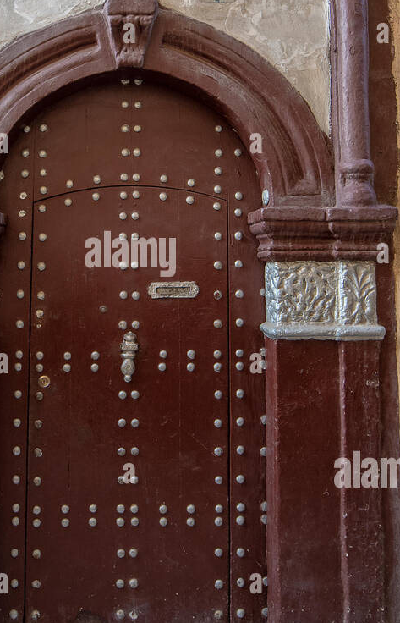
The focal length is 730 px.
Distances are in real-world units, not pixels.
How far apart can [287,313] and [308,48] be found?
3.67ft

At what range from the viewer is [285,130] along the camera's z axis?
302cm

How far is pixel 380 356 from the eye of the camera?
3.01 meters

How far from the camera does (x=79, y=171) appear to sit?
3045mm

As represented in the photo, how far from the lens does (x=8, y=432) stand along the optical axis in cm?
296

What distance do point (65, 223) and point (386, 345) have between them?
1412 mm

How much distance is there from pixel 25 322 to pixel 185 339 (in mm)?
674

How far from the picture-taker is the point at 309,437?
2.95 m

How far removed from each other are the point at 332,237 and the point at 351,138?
405 millimetres

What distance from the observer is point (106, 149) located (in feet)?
10.1

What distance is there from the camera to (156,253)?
10.0 ft

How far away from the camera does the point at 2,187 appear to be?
300cm

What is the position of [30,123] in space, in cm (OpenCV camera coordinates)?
(-73, -80, 303)

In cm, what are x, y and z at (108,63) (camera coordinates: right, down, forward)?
(-38, -102, 295)

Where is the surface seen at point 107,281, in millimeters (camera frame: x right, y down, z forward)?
(-390, -127, 3035)

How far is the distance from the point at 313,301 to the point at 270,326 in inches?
7.7

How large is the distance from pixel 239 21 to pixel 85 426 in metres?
1.81

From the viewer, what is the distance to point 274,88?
3010mm
